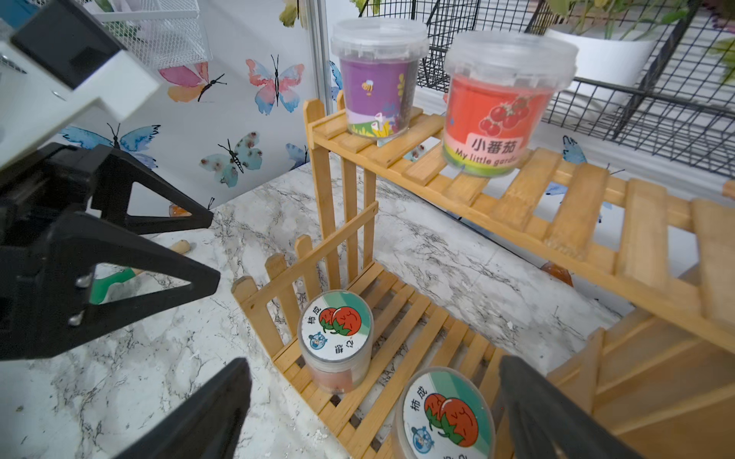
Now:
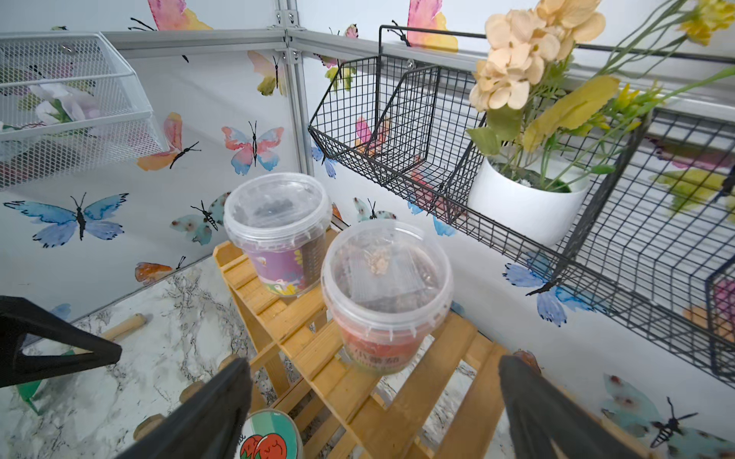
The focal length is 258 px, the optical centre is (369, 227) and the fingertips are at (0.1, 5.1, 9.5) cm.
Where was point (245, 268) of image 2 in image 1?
[337, 122]
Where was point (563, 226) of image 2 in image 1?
[636, 73]
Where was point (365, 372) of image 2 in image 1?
[472, 177]
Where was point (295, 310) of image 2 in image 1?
[391, 147]
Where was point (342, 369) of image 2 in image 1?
[448, 179]
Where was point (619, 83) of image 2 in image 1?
out of view
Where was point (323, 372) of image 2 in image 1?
[434, 180]
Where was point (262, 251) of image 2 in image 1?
[378, 62]
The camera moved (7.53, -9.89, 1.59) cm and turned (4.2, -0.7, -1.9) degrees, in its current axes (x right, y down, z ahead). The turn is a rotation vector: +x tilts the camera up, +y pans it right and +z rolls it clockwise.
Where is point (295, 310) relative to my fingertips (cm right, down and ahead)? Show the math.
In image 1: (391, 147)
Lens distortion: small, but non-square pixels can throw off triangulation
Depth by eye ≈ 18.7 cm
Right of the camera ≈ -5.4 cm
Down from the camera ≈ 5.6 cm
From the fingertips = (right, down, depth) − fingertips = (-5.4, 5.6, 18.7) − (0.1, 5.1, 9.5) = (-5.5, 0.5, 9.2) cm
Between the fingers? no
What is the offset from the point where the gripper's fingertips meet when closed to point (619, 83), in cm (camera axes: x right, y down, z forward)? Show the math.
In image 1: out of view, so can't triangulate
Depth by eye ≈ 17.7 cm
Right of the camera ≈ 17.3 cm
Down from the camera ≈ -9.3 cm
From the fingertips = (right, down, depth) − fingertips = (17.3, -9.3, 17.7) − (0.1, 5.1, 9.5) = (17.2, -14.4, 8.2) cm
Between the fingers? no
